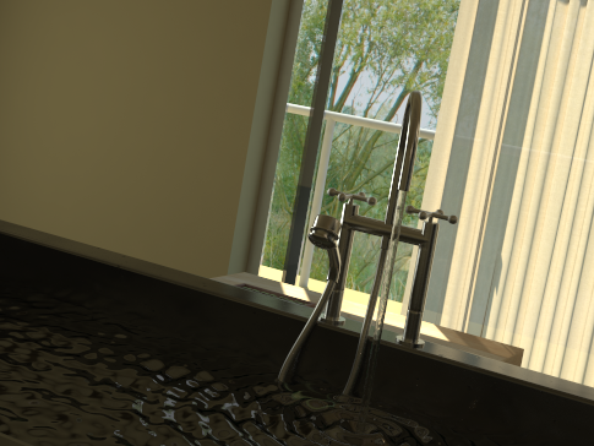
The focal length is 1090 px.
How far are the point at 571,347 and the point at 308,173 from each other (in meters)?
1.37

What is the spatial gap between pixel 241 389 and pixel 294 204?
2846 mm

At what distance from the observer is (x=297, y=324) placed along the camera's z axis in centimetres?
207

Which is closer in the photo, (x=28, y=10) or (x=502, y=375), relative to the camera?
(x=502, y=375)

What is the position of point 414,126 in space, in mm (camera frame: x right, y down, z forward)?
(191, -157, 1761)

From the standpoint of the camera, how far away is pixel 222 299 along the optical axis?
2144mm

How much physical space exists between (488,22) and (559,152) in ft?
1.85

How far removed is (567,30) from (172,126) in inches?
70.9

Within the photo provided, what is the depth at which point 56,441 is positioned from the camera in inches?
61.4

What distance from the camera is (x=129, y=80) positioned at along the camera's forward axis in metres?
4.93

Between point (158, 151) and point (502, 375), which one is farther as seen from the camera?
point (158, 151)

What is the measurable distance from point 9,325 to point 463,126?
2462 mm

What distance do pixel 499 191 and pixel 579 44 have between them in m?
0.62

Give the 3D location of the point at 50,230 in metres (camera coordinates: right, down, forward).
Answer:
(-1.17, 0.04, 5.18)

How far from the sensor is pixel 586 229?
3982mm

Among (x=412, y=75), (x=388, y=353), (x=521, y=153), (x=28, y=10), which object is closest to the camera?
(x=388, y=353)

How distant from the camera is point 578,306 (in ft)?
13.1

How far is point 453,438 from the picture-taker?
1.87m

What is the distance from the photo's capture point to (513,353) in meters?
3.60

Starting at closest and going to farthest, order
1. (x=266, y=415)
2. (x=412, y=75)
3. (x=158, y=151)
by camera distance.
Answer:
(x=266, y=415)
(x=412, y=75)
(x=158, y=151)

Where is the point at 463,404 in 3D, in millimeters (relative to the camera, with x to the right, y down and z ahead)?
(293, 319, 1922)

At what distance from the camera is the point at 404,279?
14.9 feet

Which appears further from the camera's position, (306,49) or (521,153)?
(306,49)
